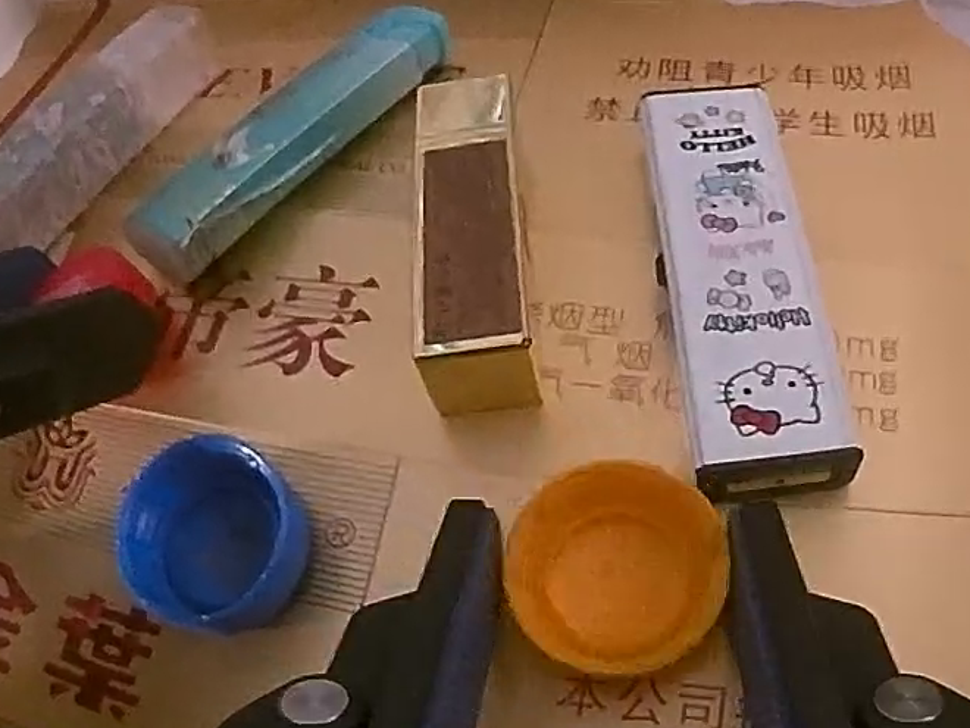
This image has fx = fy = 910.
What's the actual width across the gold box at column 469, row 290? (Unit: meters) 0.018
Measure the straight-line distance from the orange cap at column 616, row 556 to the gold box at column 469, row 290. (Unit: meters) 0.045
